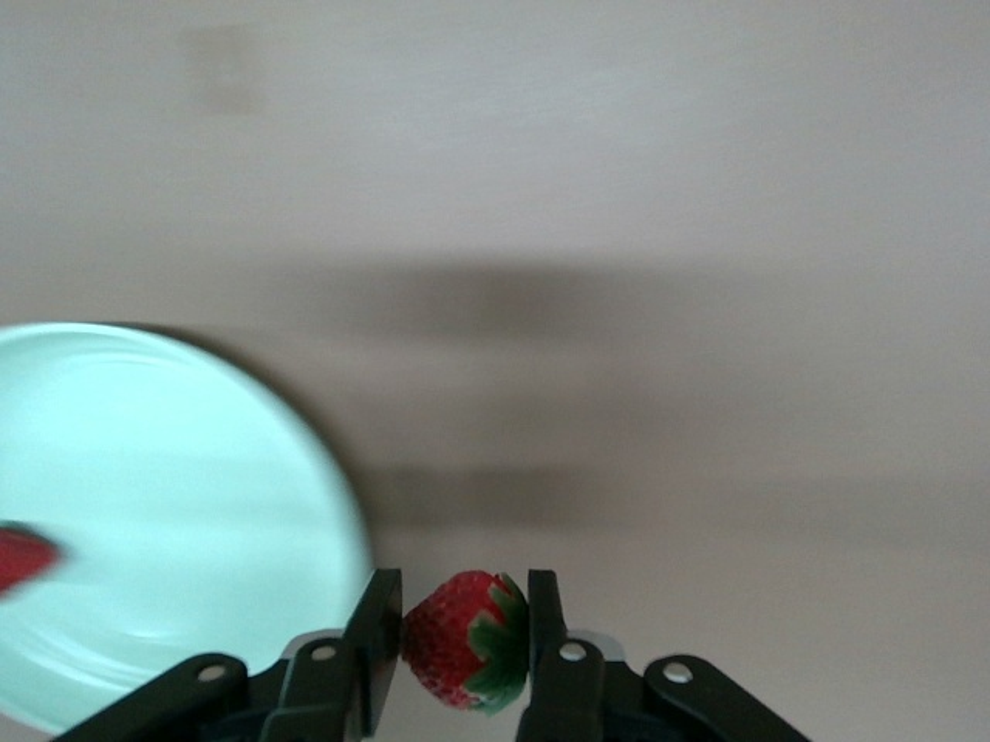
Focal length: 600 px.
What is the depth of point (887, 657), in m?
0.28
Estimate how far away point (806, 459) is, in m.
0.25
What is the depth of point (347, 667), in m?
0.11
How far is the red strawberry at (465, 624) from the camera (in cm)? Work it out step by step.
Actual span ≈ 3.0 cm
Edges: (465, 572), (465, 708)
Apparent span = 708 - 572 = 136 px
Distance from the camera = focal length * actual span / apparent span = 600 * 3.0 / 136 = 13.2 cm
